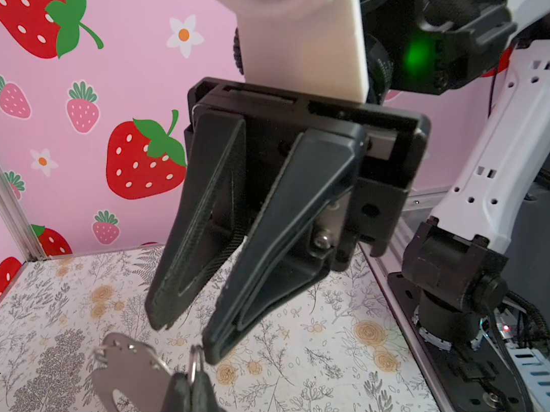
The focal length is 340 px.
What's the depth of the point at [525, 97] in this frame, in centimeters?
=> 39.6 cm
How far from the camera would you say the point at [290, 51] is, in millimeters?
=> 137 mm
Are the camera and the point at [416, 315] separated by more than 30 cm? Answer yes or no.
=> yes
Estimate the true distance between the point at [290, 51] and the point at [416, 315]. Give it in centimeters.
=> 45.3 cm
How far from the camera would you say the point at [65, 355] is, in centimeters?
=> 49.0 cm
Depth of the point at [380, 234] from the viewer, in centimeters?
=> 16.1 cm
